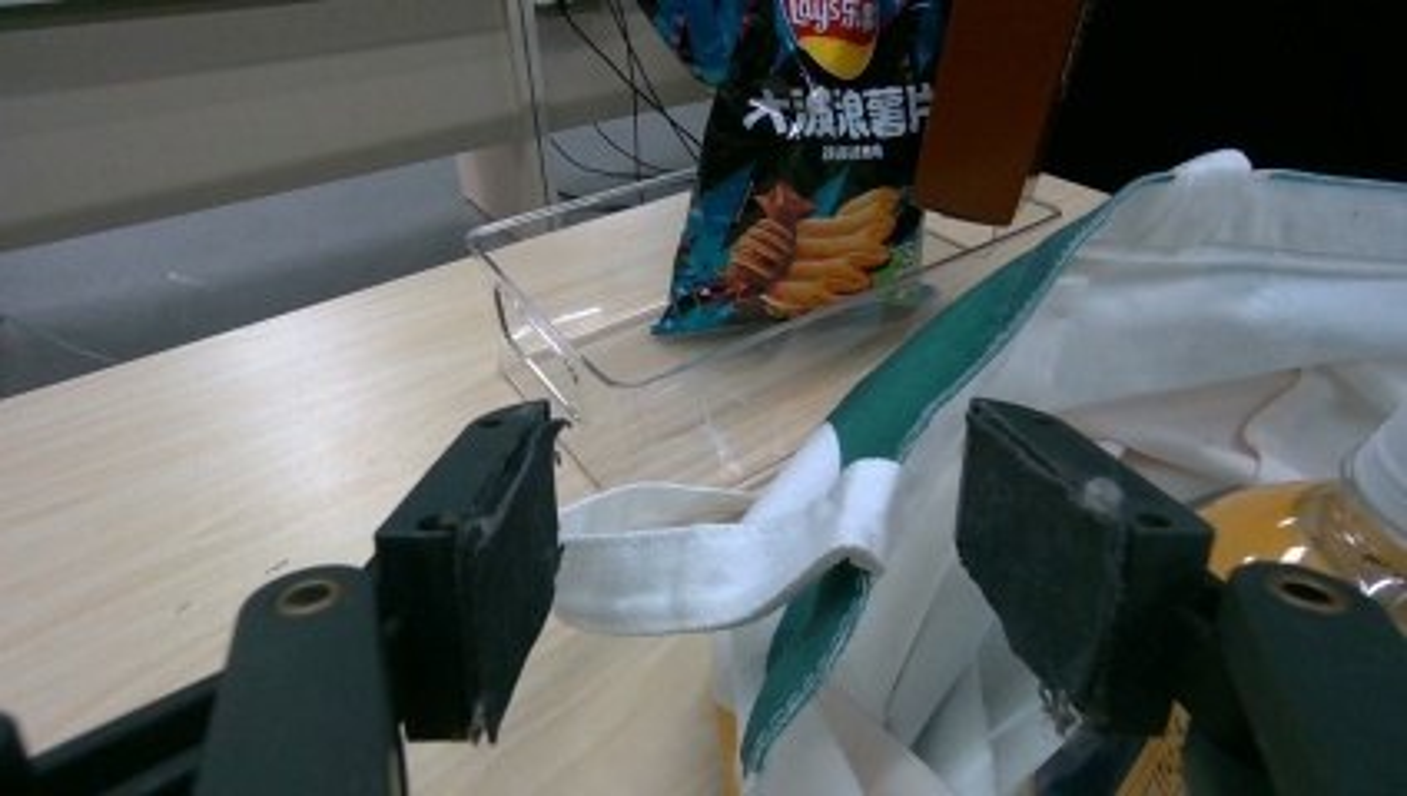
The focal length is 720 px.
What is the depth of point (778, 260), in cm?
36.0
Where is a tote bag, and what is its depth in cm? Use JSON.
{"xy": [1192, 323], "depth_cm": 25.1}
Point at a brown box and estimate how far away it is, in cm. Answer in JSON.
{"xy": [1013, 38], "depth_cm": 29.2}
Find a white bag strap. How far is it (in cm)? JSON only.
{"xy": [665, 572], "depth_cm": 16.4}
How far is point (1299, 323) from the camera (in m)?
0.248
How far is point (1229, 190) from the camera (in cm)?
22.1
